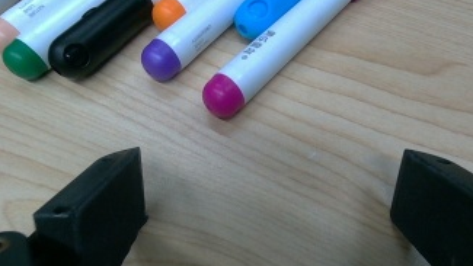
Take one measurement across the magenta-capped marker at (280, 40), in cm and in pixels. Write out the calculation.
Physical size ≈ 1.5 cm
Edge pixels: (268, 28), (295, 55)
Size in the image = √((295 - 268)² + (55 - 28)²) = 38 px
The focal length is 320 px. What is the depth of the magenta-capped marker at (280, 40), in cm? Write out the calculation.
Depth = focal length · physical size / size in the image = 320 · 1.5 / 38 = 12.6 cm
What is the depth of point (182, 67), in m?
0.124
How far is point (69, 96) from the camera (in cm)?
12.4
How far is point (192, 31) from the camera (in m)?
0.122
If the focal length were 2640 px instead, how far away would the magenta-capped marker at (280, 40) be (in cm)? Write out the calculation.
Depth = focal length · physical size / size in the image = 2640 · 1.5 / 38 = 104.2 cm
